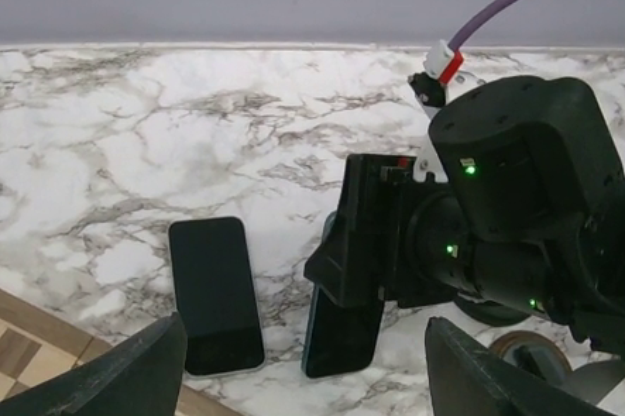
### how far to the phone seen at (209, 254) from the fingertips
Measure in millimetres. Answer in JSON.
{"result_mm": 367}

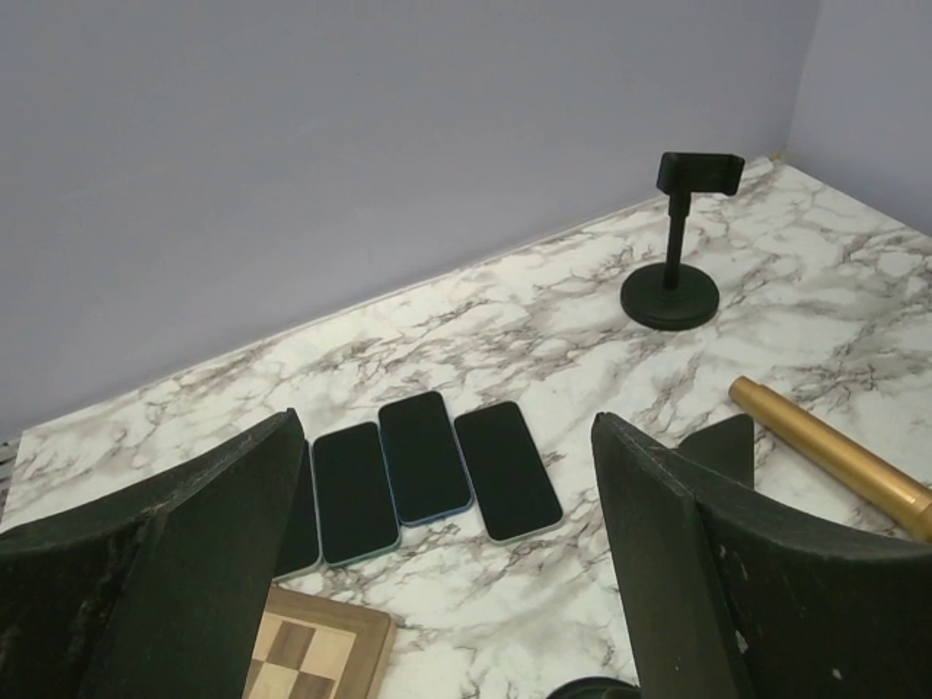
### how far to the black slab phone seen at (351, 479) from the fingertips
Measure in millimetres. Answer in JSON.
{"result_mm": 429}

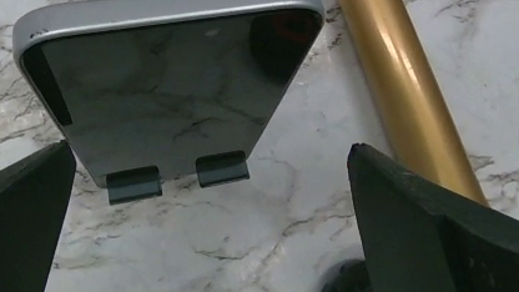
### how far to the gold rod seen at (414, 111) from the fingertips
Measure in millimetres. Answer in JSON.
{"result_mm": 147}

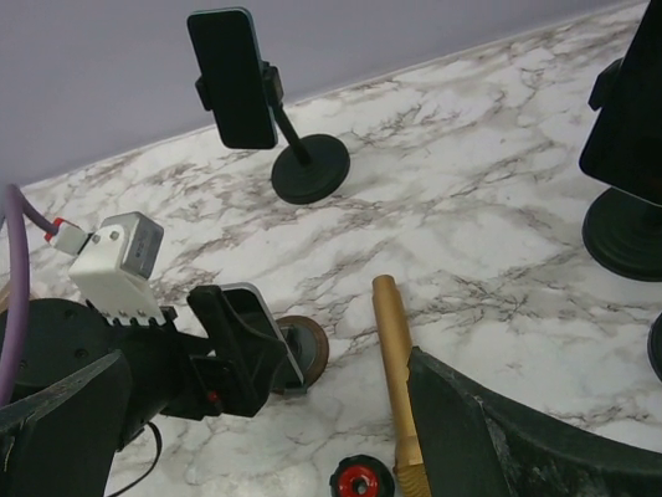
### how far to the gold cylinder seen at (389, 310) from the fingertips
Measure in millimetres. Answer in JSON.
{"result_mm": 374}

